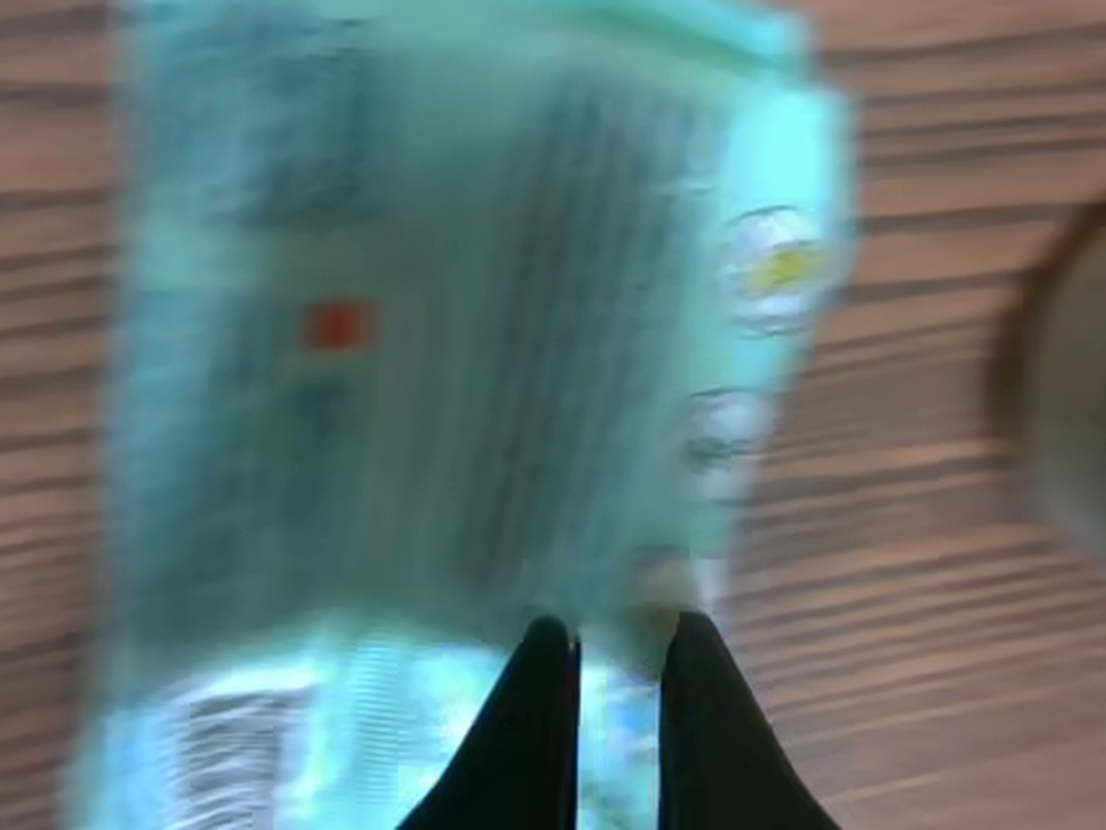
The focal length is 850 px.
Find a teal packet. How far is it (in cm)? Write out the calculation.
Position in the image: (454, 339)
Edges: (115, 354), (777, 398)
Span in the image = sqrt((777 - 115)^2 + (398 - 354)^2) = 663 px
True span: about 8.7 cm
Distance from the camera = focal length * true span / span in the image = 850 * 8.7 / 663 = 11.2 cm
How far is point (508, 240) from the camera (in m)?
0.10
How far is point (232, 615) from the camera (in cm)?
11.1
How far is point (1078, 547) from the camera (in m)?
0.13
